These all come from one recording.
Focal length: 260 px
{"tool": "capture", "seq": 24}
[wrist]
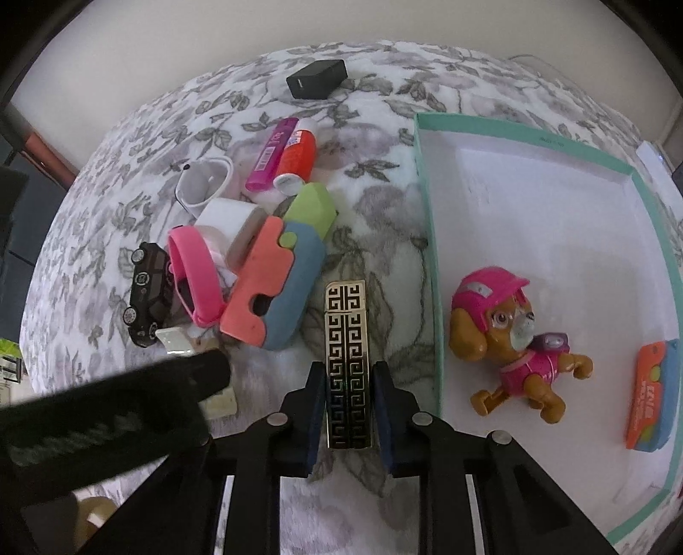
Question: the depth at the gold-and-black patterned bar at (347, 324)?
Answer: around 0.123 m

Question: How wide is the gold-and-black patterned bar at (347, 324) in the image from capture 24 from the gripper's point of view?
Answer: around 0.020 m

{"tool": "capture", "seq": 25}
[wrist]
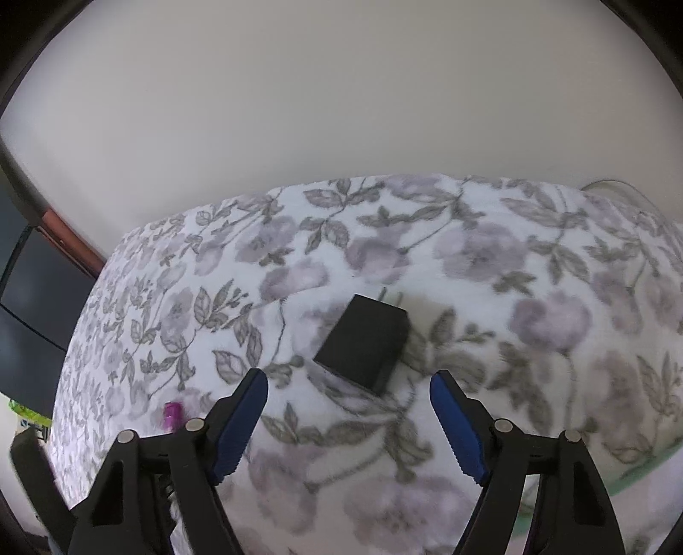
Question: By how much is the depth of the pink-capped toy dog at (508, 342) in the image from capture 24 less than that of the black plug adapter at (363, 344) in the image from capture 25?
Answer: 0.062 m

